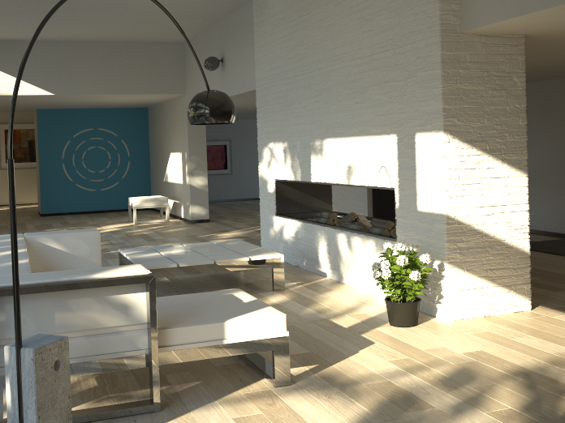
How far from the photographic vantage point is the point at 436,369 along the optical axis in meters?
3.93

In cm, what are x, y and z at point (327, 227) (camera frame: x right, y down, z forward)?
(41, 14, 668)

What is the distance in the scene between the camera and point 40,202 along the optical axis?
1469cm

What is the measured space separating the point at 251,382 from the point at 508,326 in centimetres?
191

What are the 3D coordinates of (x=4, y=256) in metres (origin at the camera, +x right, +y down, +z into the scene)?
(-1.58, 0.26, 4.05)

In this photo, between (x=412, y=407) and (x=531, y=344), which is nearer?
(x=412, y=407)

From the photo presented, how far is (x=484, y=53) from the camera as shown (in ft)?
16.2

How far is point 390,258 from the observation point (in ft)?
16.1

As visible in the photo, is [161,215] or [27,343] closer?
[27,343]

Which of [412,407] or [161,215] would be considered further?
[161,215]

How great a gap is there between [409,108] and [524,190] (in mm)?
983

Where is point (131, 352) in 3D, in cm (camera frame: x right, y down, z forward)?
(-71, 67, 341)

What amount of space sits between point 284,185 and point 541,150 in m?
3.52

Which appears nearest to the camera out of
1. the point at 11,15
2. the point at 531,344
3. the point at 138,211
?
the point at 531,344

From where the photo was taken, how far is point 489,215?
16.5 feet

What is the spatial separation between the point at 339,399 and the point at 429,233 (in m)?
1.90

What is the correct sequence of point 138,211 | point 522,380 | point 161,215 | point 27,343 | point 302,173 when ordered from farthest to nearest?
point 138,211 → point 161,215 → point 302,173 → point 522,380 → point 27,343

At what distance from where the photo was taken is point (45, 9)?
8.71 metres

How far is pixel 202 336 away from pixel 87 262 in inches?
79.3

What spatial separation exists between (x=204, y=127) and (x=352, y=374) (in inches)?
344

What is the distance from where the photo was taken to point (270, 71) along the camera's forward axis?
306 inches

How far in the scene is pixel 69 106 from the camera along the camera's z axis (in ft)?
45.9

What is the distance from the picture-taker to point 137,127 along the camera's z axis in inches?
596
